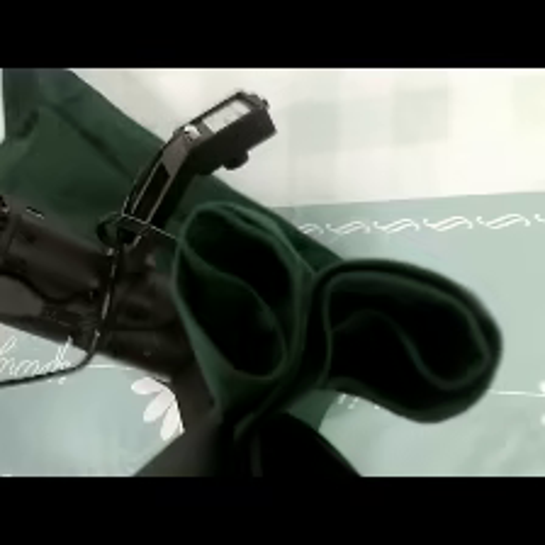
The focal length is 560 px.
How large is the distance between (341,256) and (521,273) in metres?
0.123

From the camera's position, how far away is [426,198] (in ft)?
1.314

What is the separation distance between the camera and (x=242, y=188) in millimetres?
456

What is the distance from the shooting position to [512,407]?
0.375m

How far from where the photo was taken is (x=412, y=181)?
405 mm

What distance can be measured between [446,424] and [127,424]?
266 millimetres

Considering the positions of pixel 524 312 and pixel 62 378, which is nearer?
pixel 524 312

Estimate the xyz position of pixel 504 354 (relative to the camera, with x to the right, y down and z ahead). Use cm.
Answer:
(18.1, 3.5, 37.8)

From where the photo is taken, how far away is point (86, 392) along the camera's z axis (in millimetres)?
514

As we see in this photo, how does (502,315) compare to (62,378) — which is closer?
(502,315)

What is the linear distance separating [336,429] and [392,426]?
41 millimetres

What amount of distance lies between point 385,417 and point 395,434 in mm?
14

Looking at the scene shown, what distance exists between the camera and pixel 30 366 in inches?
21.18

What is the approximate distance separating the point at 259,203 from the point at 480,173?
163 mm

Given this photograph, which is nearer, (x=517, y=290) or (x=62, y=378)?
(x=517, y=290)

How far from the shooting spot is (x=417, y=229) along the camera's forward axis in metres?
0.402

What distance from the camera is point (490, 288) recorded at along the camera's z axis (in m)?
0.383

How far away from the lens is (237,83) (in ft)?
1.506

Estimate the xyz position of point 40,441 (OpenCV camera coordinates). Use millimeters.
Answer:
(-188, 133, 534)

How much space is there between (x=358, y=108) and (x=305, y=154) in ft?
0.169

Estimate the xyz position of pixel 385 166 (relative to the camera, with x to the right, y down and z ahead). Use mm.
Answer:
(110, -101, 412)
